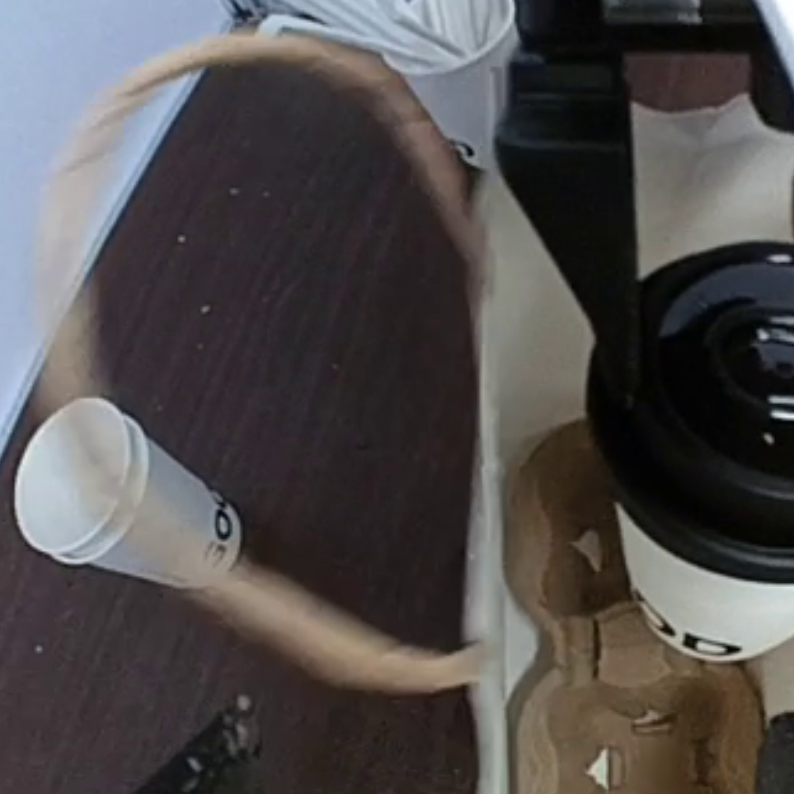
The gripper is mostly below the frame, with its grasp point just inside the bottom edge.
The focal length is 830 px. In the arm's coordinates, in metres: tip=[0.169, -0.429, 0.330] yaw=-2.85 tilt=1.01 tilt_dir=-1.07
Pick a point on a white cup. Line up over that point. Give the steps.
White cup: at (147, 520)
Going straight down, the gripper lands at: (712, 777)
Offset right in the picture ≈ -0.270 m
Offset up in the picture ≈ 0.121 m
Picture right, in the arm's axes = (cos(yaw), sin(yaw)) = (cos(-2.85), sin(-2.85)) = (-0.958, -0.287)
Picture up, in the arm's axes = (-sin(yaw), cos(yaw)) = (0.287, -0.958)
Move = offset right × picture right + offset up × picture up = -0.270 × (-0.958, -0.287) + 0.121 × (0.287, -0.958) = (0.293, -0.038) m
New position = tip + move = (0.169, -0.429) + (0.293, -0.038) = (0.462, -0.467) m
Length of the move = √(0.293² + (-0.038)²) = 0.295 m
Lined up already (within 0.02 m)? 0.295 ≥ 0.02, so no
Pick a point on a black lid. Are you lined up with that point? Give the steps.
Black lid: at (713, 446)
Going straight down, the gripper lands at: (712, 777)
Offset right in the picture ≈ 0.025 m
Offset up in the picture ≈ 0.062 m
Picture right, in the arm's axes = (cos(yaw), sin(yaw)) = (cos(-2.85), sin(-2.85)) = (-0.958, -0.287)
Picture up, in the arm's axes = (-sin(yaw), cos(yaw)) = (0.287, -0.958)
Move = offset right × picture right + offset up × picture up = 0.025 × (-0.958, -0.287) + 0.062 × (0.287, -0.958) = (-0.006, -0.067) m
New position = tip + move = (0.169, -0.429) + (-0.006, -0.067) = (0.163, -0.496) m
Length of the move = √((-0.006)² + (-0.067)²) = 0.067 m
Lined up (within 0.02 m)? 0.067 ≥ 0.02, so no
